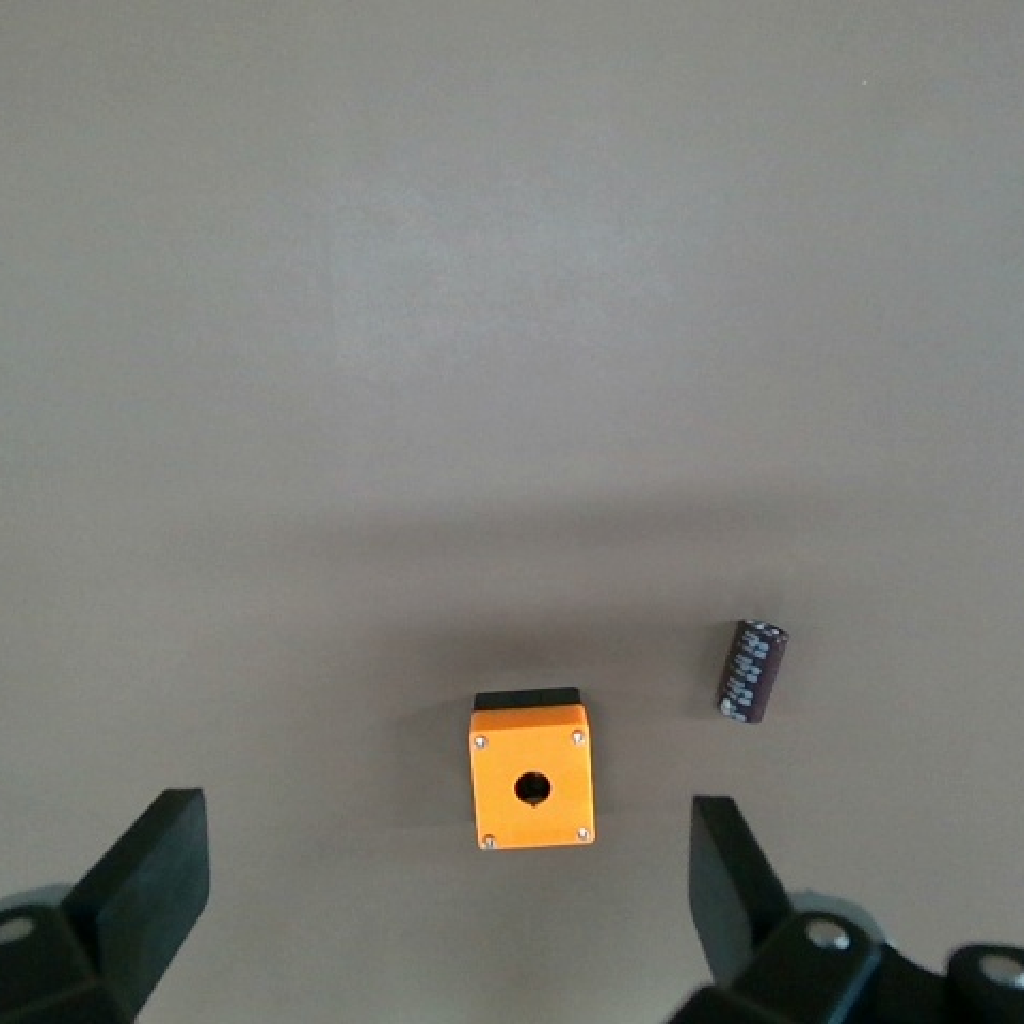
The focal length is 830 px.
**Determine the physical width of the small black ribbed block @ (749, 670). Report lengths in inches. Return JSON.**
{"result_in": 1.3}

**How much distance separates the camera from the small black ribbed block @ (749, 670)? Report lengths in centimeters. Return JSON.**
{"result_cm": 52.8}

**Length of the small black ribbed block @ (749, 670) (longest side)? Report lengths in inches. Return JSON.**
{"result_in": 2.7}

